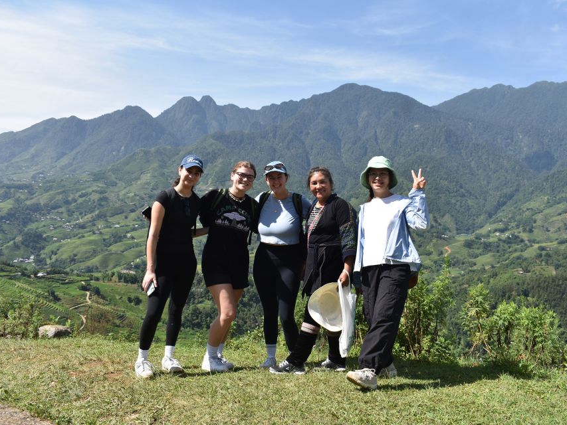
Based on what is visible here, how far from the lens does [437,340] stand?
666cm

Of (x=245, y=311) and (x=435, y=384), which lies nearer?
(x=435, y=384)

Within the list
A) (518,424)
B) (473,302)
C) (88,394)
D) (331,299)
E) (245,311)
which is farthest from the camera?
(245,311)

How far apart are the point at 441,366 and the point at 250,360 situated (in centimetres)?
278

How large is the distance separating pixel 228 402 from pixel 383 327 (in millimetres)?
1806

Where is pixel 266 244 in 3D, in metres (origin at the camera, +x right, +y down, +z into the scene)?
(-0.22, 0.41, 5.40)

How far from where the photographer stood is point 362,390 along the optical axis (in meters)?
4.49

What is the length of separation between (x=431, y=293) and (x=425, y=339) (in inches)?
29.2

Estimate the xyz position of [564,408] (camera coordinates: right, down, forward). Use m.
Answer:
(2.70, 1.88, 3.99)

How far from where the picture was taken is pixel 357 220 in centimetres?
524

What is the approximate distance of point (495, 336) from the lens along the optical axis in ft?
20.5

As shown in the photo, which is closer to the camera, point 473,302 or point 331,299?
point 331,299

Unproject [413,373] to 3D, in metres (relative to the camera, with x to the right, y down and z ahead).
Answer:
(1.71, 2.11, 5.48)

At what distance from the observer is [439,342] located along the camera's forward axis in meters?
6.56

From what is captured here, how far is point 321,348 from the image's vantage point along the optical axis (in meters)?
7.64

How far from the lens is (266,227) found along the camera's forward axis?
211 inches

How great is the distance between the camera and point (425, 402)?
417 cm

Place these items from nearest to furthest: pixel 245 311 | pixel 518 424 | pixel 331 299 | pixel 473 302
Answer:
pixel 518 424
pixel 331 299
pixel 473 302
pixel 245 311

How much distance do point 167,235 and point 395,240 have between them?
269 centimetres

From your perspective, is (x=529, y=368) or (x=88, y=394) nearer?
(x=88, y=394)

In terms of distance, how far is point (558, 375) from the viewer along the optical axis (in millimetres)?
4962

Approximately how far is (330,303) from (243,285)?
116 cm

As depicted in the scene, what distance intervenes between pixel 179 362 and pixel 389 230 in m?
3.39
